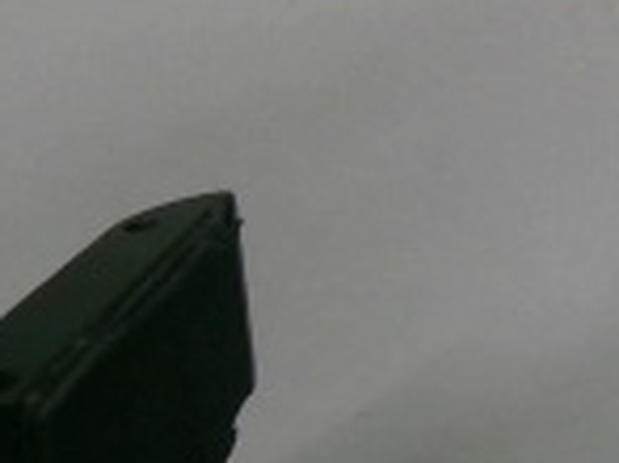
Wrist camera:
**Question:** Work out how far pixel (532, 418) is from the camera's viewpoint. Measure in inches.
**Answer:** Its depth is about 5.2 inches.

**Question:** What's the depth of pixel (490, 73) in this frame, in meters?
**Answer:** The depth is 0.170 meters.

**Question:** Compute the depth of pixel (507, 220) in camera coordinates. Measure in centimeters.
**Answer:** Roughly 15.2 centimeters.

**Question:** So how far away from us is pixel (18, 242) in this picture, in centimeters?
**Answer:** About 16.0 centimeters.

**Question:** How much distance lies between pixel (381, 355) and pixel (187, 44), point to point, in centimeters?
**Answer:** Just about 7.5 centimeters.

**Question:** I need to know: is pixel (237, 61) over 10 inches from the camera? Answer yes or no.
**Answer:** No

